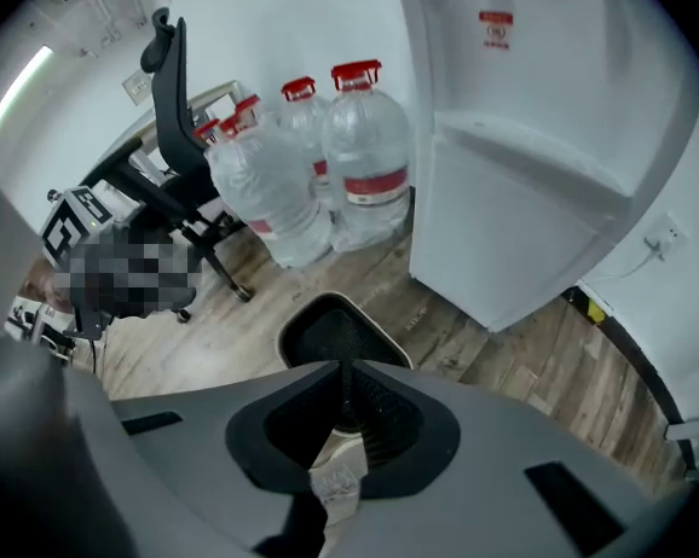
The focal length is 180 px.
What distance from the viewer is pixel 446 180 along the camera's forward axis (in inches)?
8.82

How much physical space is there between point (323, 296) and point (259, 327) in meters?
0.361

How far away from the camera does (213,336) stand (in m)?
0.615

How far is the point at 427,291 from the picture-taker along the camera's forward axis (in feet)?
1.707

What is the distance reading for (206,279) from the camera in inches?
31.06

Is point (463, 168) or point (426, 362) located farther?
point (426, 362)

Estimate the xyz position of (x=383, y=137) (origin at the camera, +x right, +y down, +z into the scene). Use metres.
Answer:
(0.087, -0.350, 0.377)

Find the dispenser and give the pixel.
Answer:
(527,180)

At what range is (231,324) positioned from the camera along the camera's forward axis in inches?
24.47

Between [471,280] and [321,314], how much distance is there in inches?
12.98

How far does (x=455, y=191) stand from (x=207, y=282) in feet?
3.397

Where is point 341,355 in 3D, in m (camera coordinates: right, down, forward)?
(-0.016, 0.160, 0.365)

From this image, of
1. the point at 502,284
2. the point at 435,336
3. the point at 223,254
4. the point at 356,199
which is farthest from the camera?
the point at 223,254

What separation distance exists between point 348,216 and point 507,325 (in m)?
0.567

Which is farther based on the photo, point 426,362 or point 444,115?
point 426,362

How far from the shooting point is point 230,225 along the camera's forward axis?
2.357 ft

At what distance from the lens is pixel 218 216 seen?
0.913m

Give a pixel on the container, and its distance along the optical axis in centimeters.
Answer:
(334, 325), 39.5 centimeters

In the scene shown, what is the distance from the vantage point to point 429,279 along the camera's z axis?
18.56 inches
